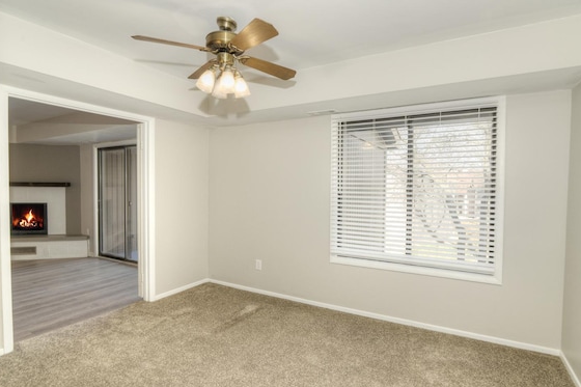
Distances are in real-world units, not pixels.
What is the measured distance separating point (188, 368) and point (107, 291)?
241cm

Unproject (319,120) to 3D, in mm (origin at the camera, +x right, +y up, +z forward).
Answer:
(321, 807, 3570)

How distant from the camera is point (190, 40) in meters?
2.52

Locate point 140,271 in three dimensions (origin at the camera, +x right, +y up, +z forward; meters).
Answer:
(-1.76, -0.92, 3.84)

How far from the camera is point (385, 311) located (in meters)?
3.22

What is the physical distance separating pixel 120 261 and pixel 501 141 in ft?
19.3

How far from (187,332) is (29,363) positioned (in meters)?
1.13

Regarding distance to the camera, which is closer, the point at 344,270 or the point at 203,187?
the point at 344,270

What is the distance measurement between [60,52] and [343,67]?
2210 mm

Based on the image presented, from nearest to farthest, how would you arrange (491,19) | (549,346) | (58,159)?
(491,19)
(549,346)
(58,159)

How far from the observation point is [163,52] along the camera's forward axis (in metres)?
2.73

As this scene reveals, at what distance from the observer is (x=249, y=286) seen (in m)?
4.12

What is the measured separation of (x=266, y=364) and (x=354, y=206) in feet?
5.77

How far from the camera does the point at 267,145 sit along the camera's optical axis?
154 inches

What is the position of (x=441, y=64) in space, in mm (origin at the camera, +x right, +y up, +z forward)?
(1158, 985, 2430)

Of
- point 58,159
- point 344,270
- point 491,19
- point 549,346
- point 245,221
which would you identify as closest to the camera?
point 491,19

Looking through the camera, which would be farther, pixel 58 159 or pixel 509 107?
pixel 58 159

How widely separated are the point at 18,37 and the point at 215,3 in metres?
1.38

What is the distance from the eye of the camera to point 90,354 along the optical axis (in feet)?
8.47

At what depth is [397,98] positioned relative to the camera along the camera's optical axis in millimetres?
2803

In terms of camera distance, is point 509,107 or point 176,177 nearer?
point 509,107

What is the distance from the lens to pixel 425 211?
302cm

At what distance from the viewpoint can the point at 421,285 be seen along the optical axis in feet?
9.95
